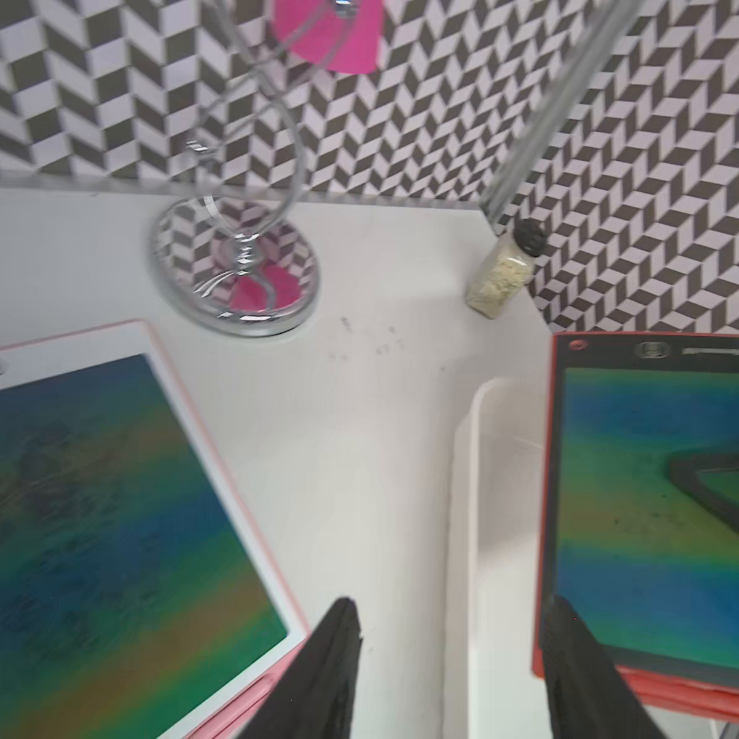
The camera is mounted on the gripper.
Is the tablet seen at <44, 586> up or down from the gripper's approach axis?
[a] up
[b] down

b

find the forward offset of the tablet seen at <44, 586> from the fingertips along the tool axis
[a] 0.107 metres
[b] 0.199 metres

a

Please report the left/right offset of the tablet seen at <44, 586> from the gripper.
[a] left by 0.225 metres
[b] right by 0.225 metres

a

